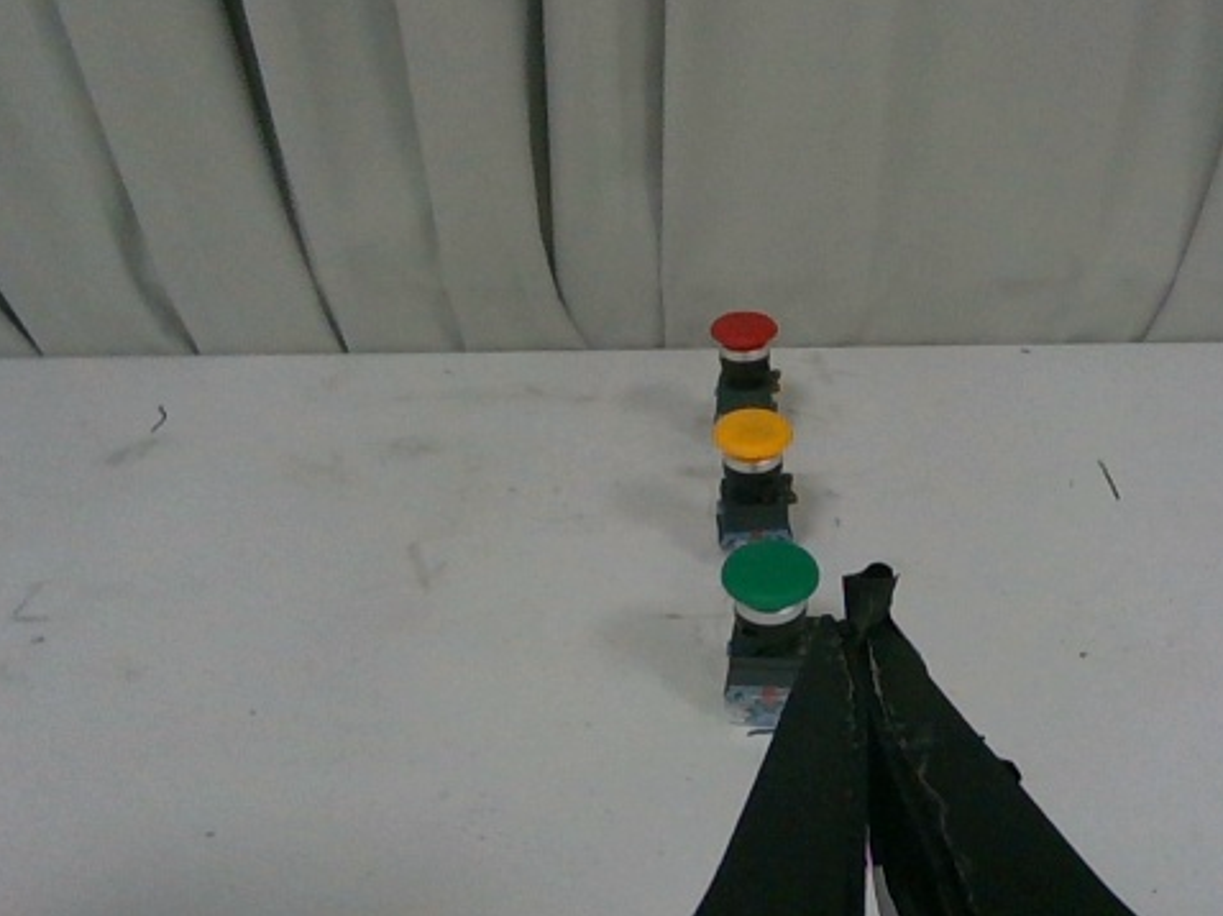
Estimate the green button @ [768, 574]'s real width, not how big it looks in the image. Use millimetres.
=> 37mm
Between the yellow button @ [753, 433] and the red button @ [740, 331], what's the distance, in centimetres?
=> 10.6cm
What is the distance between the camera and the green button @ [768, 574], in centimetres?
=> 39.6cm
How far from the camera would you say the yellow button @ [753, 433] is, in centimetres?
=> 48.6cm
